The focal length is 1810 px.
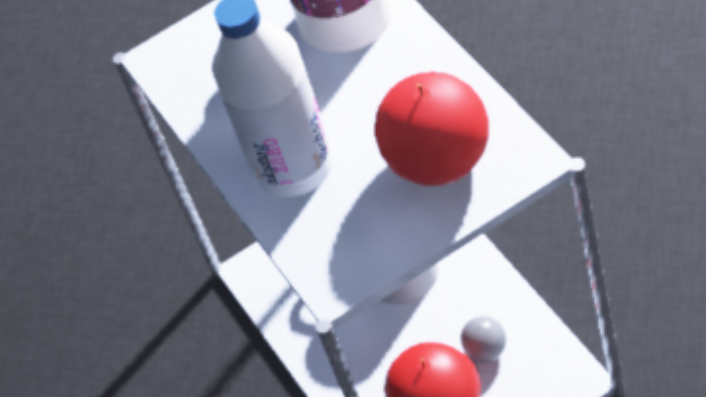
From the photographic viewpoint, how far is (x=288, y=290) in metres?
1.64

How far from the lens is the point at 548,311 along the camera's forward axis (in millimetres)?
1568

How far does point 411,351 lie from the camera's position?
4.893 feet

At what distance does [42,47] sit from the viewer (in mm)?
1902

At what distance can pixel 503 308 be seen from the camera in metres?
1.58

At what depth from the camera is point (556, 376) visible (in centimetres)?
152.9

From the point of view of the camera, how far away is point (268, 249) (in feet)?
4.23

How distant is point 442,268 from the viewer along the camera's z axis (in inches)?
63.64
